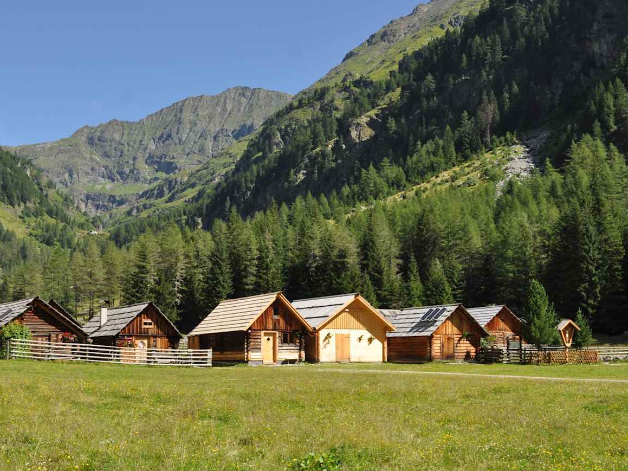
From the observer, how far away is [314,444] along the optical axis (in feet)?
62.1

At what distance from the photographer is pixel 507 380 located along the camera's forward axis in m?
36.8

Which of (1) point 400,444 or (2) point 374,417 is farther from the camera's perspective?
(2) point 374,417

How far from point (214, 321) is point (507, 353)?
2722 cm

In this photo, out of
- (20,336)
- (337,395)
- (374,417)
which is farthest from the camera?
(20,336)

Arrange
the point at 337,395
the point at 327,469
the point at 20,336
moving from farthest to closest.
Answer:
the point at 20,336, the point at 337,395, the point at 327,469

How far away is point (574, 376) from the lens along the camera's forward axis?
1571 inches

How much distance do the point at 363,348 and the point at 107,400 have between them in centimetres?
4453

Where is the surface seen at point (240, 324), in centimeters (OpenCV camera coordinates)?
(-664, 800, 6211)

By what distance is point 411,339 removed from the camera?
229ft

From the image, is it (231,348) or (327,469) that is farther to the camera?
(231,348)

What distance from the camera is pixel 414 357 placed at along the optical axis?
2719 inches

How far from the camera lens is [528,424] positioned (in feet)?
73.5

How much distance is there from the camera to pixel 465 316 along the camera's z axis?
230 feet

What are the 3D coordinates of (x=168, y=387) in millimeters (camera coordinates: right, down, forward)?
(-6433, 6726, 30412)

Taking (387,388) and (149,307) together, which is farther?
(149,307)

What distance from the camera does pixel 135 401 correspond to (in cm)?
2522

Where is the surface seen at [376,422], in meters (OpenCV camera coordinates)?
(1.98, 5.93, 22.21)

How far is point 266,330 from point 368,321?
36.2ft

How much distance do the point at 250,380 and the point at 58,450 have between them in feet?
66.5

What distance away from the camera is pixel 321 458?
17284mm

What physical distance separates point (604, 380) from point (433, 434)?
1887cm

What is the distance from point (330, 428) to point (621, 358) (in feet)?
144
